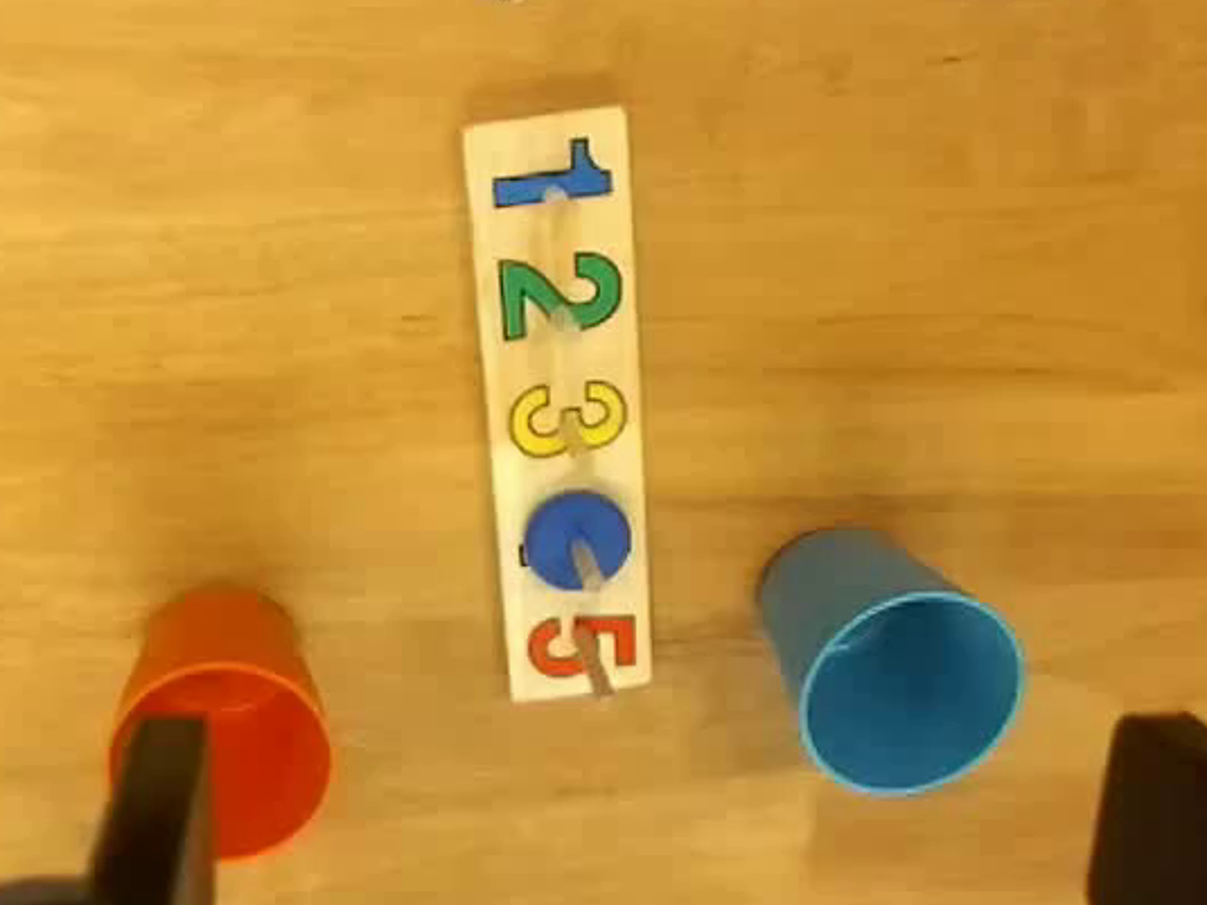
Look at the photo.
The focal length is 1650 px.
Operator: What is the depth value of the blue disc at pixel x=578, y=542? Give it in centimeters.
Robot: Along the camera's viewing axis, the blue disc at pixel x=578, y=542 is 60.4 cm out.
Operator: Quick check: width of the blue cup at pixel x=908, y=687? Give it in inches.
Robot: In reality, the blue cup at pixel x=908, y=687 is 3.8 in wide.
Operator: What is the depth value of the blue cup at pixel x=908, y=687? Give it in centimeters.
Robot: The distance between the lens and the blue cup at pixel x=908, y=687 is 60.9 cm.
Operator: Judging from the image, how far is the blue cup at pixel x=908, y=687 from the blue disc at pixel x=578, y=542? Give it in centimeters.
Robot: A string stretched from the blue cup at pixel x=908, y=687 to the blue disc at pixel x=578, y=542 would measure 13.3 cm.
